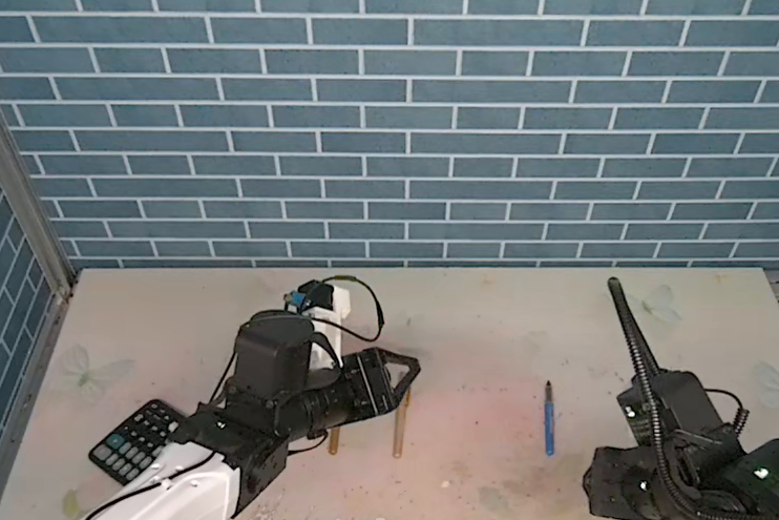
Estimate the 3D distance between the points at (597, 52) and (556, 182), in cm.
20.9
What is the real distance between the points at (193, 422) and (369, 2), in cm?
57.1
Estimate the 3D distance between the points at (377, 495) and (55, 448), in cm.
44.5
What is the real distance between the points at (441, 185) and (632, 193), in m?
0.287
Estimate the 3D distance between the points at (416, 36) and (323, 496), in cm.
58.9
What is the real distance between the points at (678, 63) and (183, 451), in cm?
78.8
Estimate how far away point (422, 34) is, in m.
0.960
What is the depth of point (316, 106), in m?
1.033
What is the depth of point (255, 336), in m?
0.651
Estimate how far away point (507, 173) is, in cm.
111.7
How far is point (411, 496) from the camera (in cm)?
99.1
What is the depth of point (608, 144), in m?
1.090
